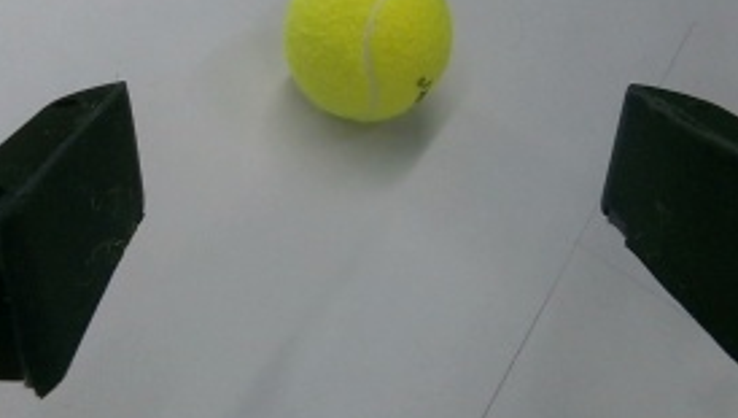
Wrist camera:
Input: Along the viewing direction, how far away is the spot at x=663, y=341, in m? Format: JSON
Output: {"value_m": 0.221}
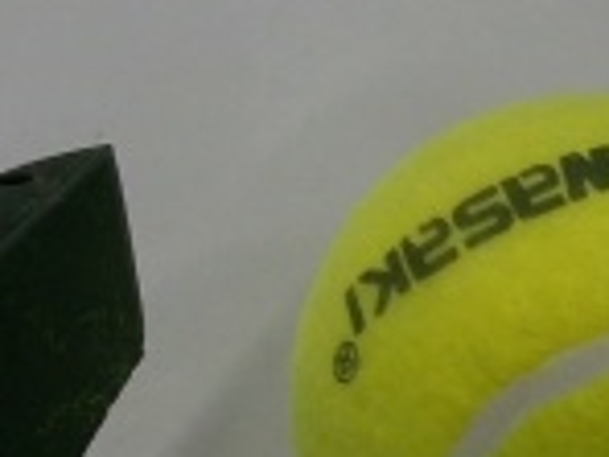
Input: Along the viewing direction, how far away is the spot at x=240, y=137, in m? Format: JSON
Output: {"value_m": 0.152}
